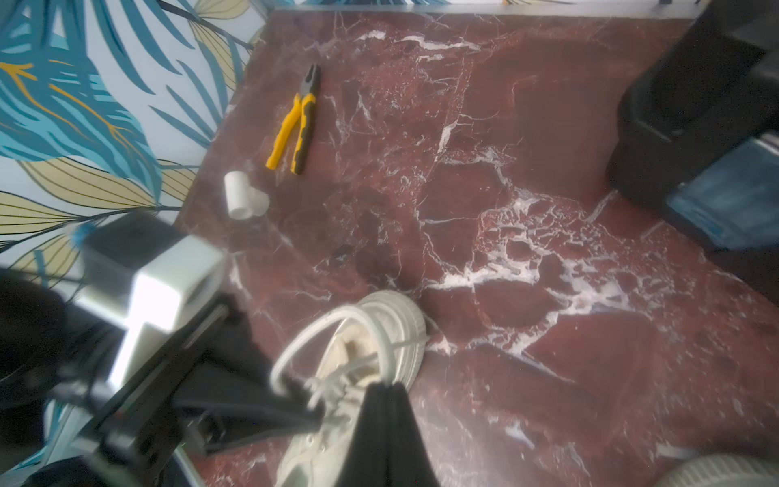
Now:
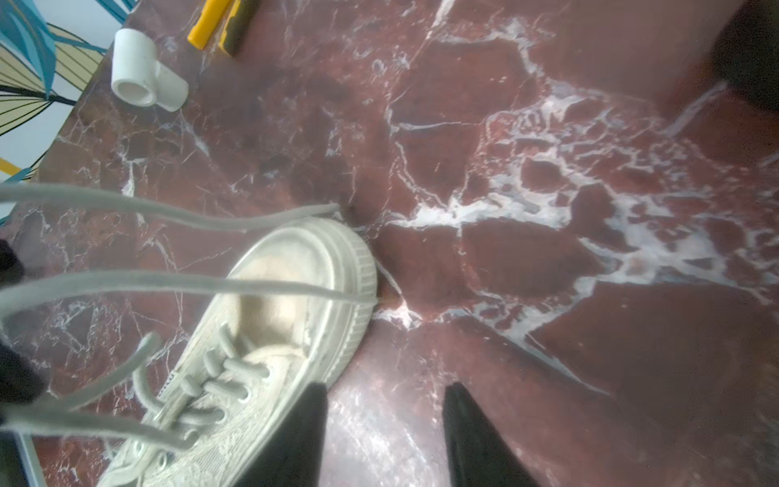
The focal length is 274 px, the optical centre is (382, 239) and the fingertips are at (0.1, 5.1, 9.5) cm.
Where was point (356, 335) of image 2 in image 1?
[418, 362]
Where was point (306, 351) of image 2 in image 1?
[392, 376]
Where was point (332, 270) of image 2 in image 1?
[402, 327]
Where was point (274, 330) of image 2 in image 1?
[367, 365]
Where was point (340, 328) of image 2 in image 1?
[409, 359]
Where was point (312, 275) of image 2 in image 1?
[391, 332]
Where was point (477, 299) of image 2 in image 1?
[490, 331]
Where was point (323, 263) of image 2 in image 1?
[396, 324]
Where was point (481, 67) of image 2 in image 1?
[473, 180]
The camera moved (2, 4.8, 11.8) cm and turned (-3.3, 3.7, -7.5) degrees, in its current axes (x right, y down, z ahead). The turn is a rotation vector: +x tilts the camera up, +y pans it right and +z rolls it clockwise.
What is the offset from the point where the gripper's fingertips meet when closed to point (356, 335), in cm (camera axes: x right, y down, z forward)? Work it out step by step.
Same point in image 1: (418, 362)
Lens distortion: small
With the camera's turn undone = (418, 362) rotated by (3.3, -3.7, 7.5) degrees = (385, 345)
Disparity in x = 385 - 356 = 29 px
Pixels from centre = 385 - 382 = 3 px
Depth = (focal length × move right - pixels from centre × move ahead) / disparity = (274 × 2 - 3 × 11.8) / 29 = (548 - 35.4) / 29 = 512.6 / 29 = 17.7 cm
Right of the camera ≈ -1.7 cm
Down from the camera ≈ 5.8 cm
From the fingertips = (right, down, depth) - fingertips = (-1.7, 5.8, 17.7) - (0.1, 5.1, 9.5) = (-1.8, 0.7, 8.2) cm
Between the fingers? no
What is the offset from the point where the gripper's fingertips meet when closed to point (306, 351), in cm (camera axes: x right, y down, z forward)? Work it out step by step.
Same point in image 1: (392, 376)
Lens distortion: small
With the camera's turn undone = (392, 376) rotated by (3.3, -3.7, 7.5) degrees = (358, 356)
Disparity in x = 358 - 306 = 52 px
Pixels from centre = 358 - 382 = -24 px
Depth = (focal length × move right - pixels from centre × move ahead) / disparity = (274 × 2 - (-24) × 11.8) / 52 = (548 - (-283.2)) / 52 = 831.2 / 52 = 16.0 cm
Right of the camera ≈ -4.5 cm
Down from the camera ≈ 6.1 cm
From the fingertips = (right, down, depth) - fingertips = (-4.5, 6.1, 16.0) - (0.1, 5.1, 9.5) = (-4.6, 1.0, 6.5) cm
Between the fingers? no
